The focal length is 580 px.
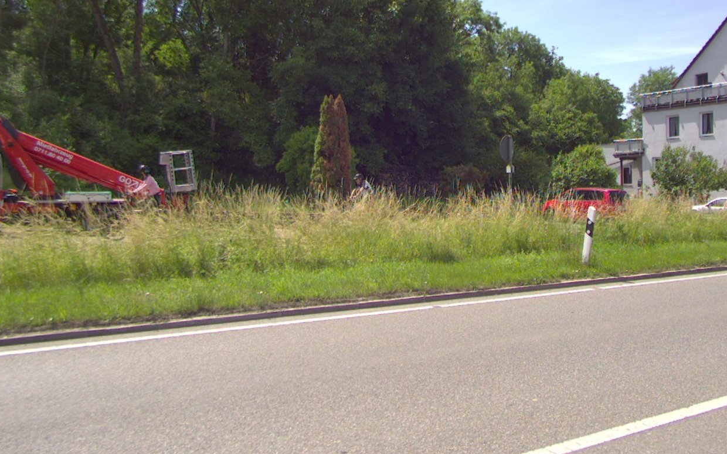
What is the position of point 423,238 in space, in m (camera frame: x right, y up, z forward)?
(1.07, -0.19, 10.33)

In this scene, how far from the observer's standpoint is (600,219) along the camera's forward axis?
47.6 ft

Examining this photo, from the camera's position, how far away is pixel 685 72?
42481 mm

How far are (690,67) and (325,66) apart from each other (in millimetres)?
29211

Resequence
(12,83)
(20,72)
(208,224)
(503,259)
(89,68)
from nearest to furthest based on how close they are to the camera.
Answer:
(208,224) → (503,259) → (12,83) → (89,68) → (20,72)

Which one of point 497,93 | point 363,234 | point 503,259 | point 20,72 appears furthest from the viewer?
point 497,93

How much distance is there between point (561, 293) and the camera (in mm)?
8107

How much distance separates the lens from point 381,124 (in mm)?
33955

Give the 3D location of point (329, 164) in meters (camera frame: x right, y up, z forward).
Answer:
(-1.20, 2.16, 20.55)

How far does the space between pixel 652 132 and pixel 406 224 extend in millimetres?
38740

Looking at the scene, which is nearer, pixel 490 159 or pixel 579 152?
pixel 579 152

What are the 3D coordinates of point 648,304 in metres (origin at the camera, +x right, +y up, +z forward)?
(3.61, -0.95, 7.34)

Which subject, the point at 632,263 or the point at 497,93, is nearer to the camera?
the point at 632,263

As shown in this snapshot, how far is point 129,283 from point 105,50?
121ft

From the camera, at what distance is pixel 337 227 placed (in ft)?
34.2

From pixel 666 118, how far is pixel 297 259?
41.3 metres

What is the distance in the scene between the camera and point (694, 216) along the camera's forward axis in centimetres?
1418

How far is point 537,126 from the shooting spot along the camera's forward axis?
62998 mm

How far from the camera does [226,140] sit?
3257 cm

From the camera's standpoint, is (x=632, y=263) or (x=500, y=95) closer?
(x=632, y=263)

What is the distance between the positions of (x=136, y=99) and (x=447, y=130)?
18234 millimetres

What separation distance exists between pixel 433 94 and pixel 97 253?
96.1 feet

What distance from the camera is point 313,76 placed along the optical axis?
101ft
